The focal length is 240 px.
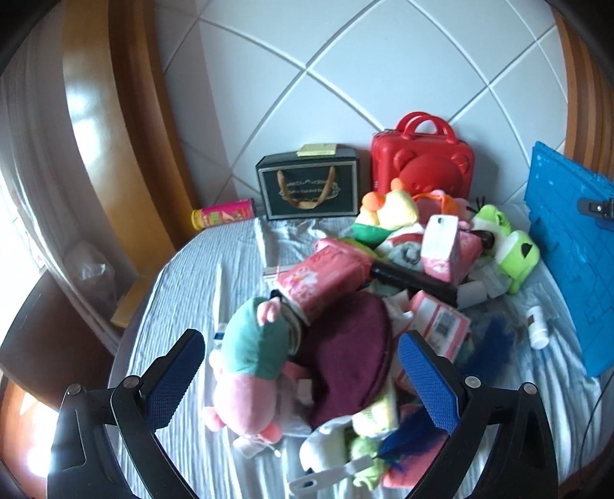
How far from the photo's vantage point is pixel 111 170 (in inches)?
22.81

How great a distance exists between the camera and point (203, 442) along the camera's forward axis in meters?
0.260

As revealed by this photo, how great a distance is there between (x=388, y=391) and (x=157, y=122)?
0.833 meters

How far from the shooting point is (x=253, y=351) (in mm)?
249

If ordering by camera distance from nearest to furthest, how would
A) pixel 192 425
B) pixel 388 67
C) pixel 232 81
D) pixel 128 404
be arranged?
pixel 128 404 < pixel 192 425 < pixel 388 67 < pixel 232 81

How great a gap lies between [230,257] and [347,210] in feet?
1.135

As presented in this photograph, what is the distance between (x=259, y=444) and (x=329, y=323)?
0.636ft

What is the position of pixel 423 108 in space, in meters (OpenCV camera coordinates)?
(0.362, -0.463, 0.536)

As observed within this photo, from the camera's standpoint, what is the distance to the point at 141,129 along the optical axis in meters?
0.532

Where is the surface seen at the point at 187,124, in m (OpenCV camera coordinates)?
(-0.389, -0.463, 0.629)

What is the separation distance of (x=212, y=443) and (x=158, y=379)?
312 mm

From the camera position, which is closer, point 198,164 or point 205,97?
point 205,97

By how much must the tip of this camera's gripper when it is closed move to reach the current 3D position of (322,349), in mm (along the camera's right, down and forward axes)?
(24, 67, 134)

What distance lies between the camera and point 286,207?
0.668 m

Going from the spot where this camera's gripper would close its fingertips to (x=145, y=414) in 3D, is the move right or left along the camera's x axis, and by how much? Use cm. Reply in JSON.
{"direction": "left", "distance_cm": 5.1}

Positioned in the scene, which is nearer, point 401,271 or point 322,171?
point 401,271

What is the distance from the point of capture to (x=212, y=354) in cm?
34.6

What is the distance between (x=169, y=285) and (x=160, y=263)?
1.275 feet

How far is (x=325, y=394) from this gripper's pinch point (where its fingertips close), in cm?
15.8

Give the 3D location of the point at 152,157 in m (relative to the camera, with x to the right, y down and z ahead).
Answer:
(-0.489, -0.339, 0.601)

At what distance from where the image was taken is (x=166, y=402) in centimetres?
6.6

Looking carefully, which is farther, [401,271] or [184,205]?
[184,205]

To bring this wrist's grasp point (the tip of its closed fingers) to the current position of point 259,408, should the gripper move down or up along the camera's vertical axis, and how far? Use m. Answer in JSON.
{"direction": "down", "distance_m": 0.124}

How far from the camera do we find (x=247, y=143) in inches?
26.70

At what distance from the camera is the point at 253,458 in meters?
0.241

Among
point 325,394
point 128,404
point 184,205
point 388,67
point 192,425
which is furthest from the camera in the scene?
point 184,205

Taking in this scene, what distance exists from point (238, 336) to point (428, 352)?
0.219 meters
